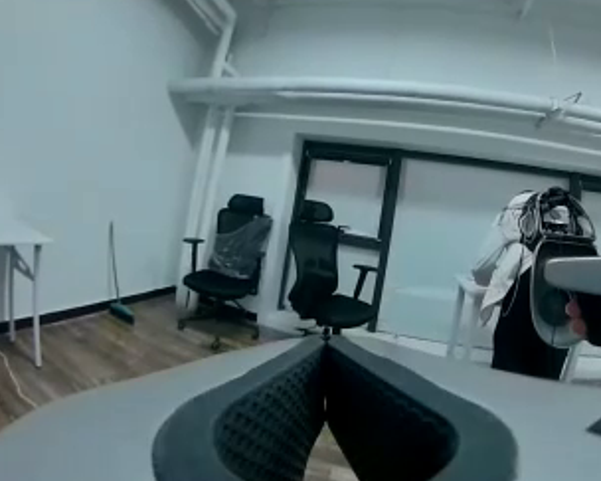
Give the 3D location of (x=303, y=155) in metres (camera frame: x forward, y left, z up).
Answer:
(2.922, -0.025, 0.856)

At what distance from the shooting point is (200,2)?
2077mm

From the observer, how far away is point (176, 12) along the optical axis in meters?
2.243

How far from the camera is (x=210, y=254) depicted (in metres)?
2.827

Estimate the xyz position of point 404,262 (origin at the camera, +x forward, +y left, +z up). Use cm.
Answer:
(275.1, -97.9, -22.2)

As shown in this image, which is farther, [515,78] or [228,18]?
[228,18]

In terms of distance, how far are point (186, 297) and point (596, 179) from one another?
4.174 metres

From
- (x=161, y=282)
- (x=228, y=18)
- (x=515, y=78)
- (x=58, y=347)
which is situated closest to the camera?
(x=58, y=347)

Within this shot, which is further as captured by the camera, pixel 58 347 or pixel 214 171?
pixel 214 171

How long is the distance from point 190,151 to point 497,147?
3.007m

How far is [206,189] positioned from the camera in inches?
108.97

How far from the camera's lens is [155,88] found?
233.8cm

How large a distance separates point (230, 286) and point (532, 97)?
2.670 m

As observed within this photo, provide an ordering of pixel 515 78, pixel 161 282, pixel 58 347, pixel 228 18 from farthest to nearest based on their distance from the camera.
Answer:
pixel 161 282
pixel 228 18
pixel 515 78
pixel 58 347

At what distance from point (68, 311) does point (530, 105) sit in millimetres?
3720

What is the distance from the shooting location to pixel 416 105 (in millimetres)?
2020

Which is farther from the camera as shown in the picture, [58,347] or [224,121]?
[224,121]

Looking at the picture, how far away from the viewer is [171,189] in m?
2.877

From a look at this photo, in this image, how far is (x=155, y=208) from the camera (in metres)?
2.739

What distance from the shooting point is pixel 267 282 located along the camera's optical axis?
285.4cm

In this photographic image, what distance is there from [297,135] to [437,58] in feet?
4.854

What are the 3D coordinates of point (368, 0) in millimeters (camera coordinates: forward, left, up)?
(2237, -630, 2261)

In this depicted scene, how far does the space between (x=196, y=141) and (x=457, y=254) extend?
2.924 m
